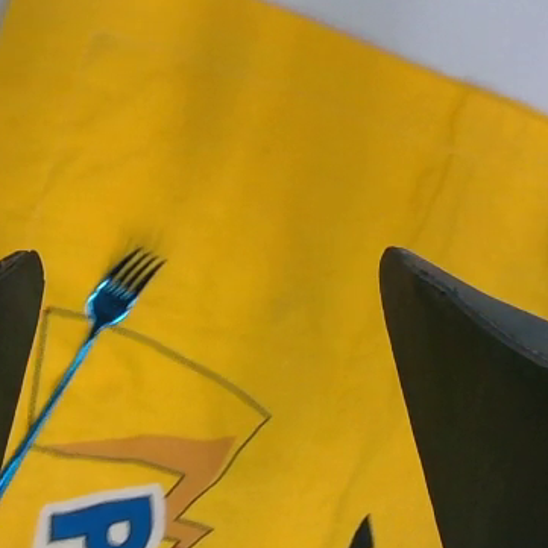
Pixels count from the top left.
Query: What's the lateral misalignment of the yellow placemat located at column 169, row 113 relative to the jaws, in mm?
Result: Just about 22 mm left.
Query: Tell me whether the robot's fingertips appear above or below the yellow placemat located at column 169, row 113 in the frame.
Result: In the frame, the robot's fingertips are below the yellow placemat located at column 169, row 113.
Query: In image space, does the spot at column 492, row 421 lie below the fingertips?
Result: Yes.
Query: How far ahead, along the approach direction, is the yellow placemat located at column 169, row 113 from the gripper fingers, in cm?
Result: I'd say 15.8 cm.
